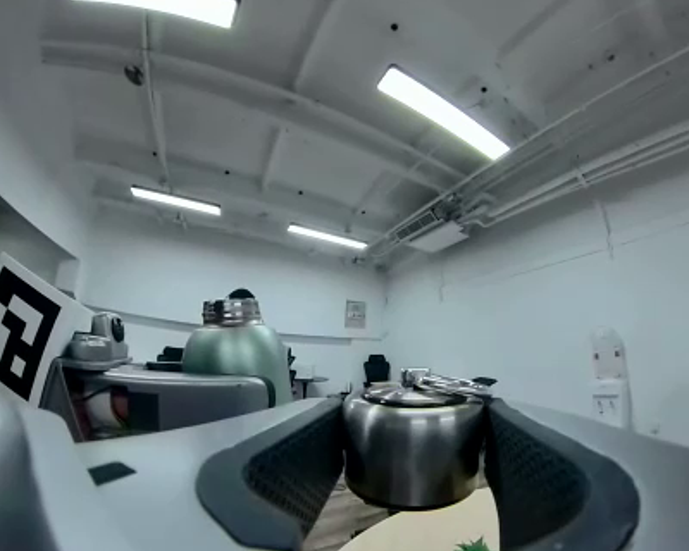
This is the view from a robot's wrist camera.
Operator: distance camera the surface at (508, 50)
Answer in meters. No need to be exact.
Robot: It's roughly 1.5 metres from the lens.
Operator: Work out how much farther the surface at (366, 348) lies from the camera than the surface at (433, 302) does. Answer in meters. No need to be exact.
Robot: 1.0 metres more distance.
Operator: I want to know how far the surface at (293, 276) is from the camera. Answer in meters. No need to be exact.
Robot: Roughly 4.8 metres from the viewpoint.
